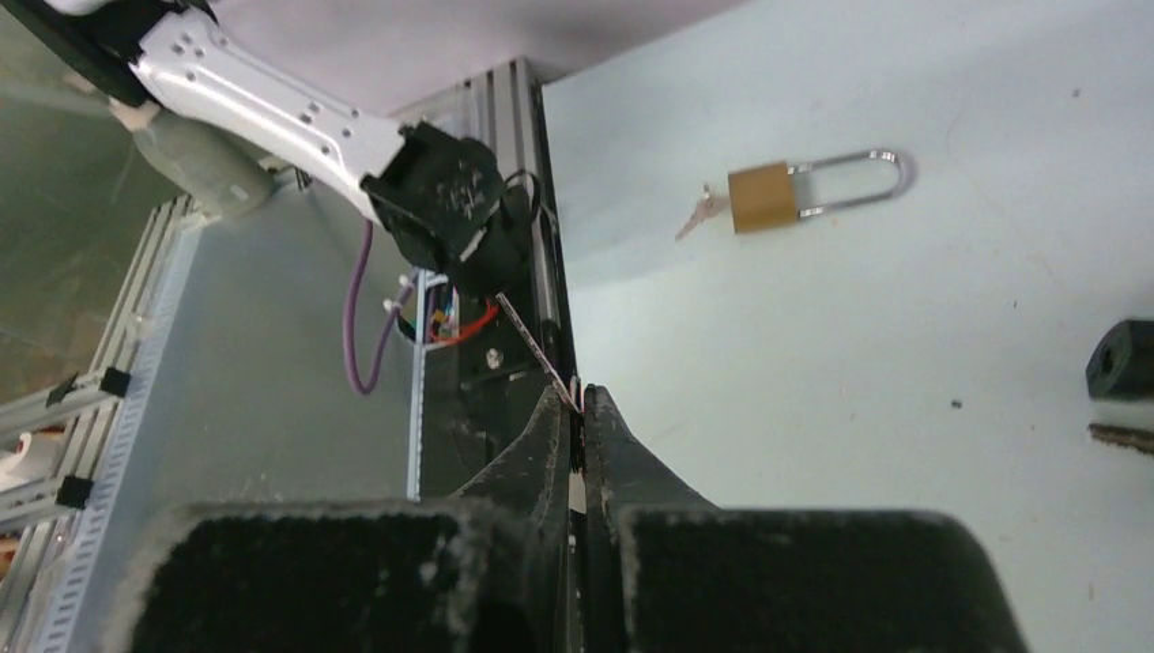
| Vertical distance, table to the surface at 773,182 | 1.6cm |
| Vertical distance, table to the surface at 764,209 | 1.5cm |
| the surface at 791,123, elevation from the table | 0.0cm |
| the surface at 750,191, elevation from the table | 1.6cm |
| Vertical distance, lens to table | 36.9cm |
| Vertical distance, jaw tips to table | 24.1cm |
